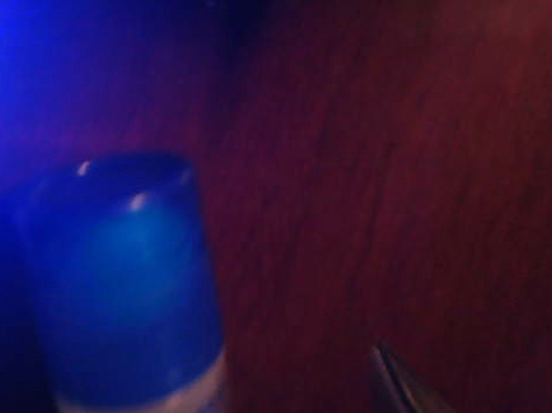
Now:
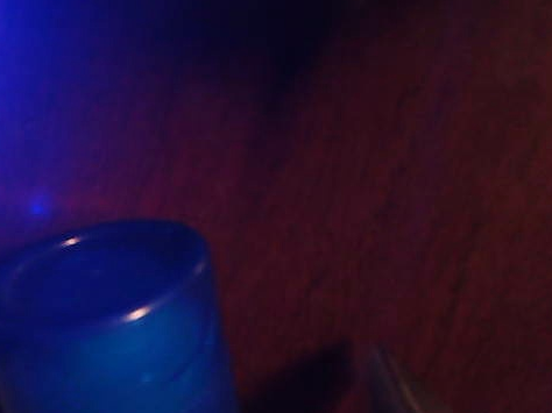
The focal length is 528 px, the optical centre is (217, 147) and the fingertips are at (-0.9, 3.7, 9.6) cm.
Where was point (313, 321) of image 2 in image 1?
[267, 235]
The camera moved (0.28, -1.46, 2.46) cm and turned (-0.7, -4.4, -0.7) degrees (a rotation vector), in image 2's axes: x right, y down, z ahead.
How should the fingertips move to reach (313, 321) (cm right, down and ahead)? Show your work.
In image 1: (267, 235)
Lens distortion: small
Corrected for the turn = (267, 235) rotated by (0.7, 4.4, 0.7) degrees = (307, 230)
Parallax in y = 230 - 321 = -91 px
Pixels from centre = 230 - 147 = 83 px
Depth = (focal length * move down - pixels from centre * move ahead) / parallax = (528 * (-1.46) - 83 * 2.46) / (-91) = (-770.88 - 204.18) / (-91) = -975.06 / (-91) = 10.7 cm
Right of the camera = (x - centre x) * depth / focal length = (313 - 217) * 10.7 / 528 = 1.9 cm
Down from the camera = (y - centre y) * depth / focal length = (321 - 147) * 10.7 / 528 = 3.5 cm
From the fingertips = (right, down, depth) - fingertips = (1.9, 3.5, 10.7) - (-0.9, 3.7, 9.6) = (2.8, -0.2, 1.1) cm
Would closing now pinch that exact spot? maybe
